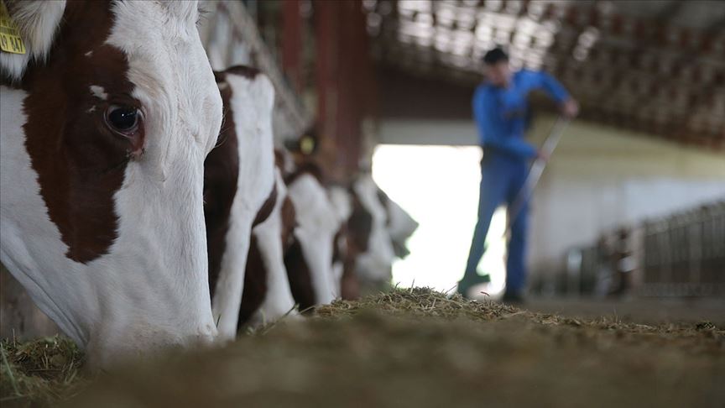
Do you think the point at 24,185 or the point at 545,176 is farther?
the point at 545,176

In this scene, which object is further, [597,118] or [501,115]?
[597,118]

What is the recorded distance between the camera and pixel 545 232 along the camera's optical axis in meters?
29.1

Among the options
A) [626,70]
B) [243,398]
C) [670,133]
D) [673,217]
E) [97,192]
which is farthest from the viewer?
[670,133]

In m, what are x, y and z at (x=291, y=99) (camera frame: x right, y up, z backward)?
(-0.67, 0.98, -7.93)

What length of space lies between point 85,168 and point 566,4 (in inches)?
705

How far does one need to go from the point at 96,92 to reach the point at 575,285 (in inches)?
956

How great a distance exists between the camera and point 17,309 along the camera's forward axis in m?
2.56

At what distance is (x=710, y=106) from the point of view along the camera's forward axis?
24641 millimetres

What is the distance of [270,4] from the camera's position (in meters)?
17.5

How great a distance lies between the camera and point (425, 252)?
21.7 m

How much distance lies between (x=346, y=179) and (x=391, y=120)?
18.3m

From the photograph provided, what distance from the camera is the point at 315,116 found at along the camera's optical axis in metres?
11.7

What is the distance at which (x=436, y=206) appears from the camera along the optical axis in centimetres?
2906

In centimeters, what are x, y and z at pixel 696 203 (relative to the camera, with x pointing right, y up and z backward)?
(1121, 1, -2836)

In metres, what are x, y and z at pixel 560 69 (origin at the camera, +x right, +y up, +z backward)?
(5.73, 3.89, -24.38)

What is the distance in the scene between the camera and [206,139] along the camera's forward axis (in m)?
2.07

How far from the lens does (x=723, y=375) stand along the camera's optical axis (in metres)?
1.12

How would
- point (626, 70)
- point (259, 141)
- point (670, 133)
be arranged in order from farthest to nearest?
point (670, 133)
point (626, 70)
point (259, 141)

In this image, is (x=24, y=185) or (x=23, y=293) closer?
(x=24, y=185)

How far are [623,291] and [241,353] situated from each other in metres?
18.4

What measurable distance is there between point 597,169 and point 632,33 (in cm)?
1085

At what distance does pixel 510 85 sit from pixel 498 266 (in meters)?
16.7
